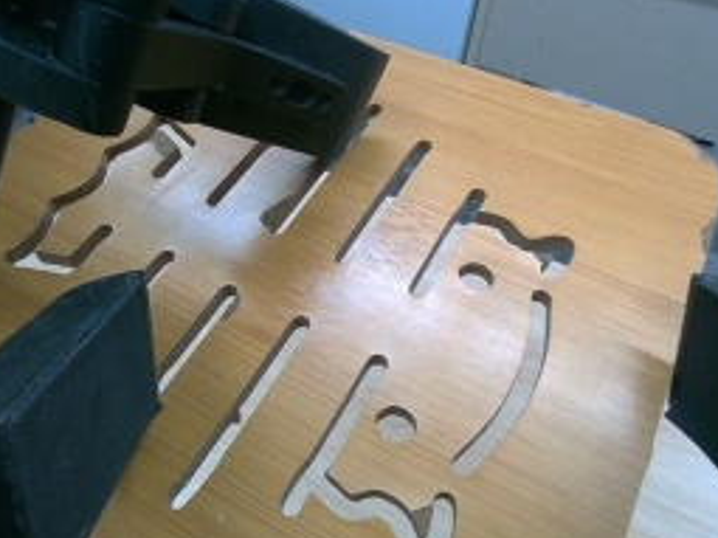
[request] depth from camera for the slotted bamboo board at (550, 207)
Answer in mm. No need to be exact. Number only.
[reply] 108
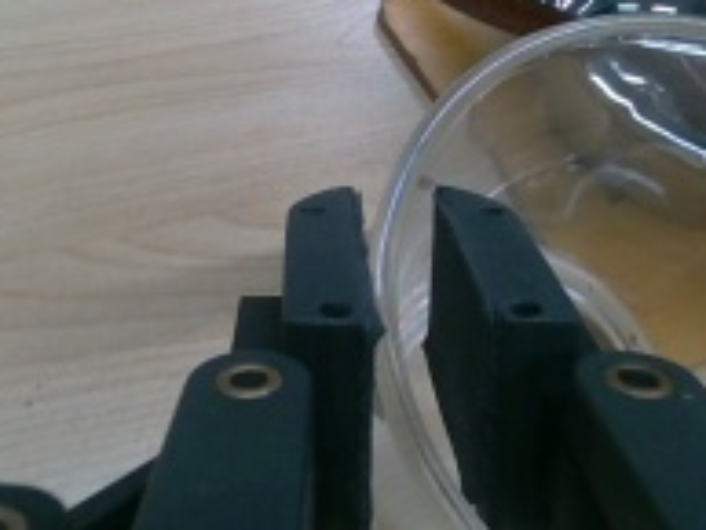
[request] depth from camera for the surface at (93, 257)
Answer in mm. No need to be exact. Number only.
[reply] 174
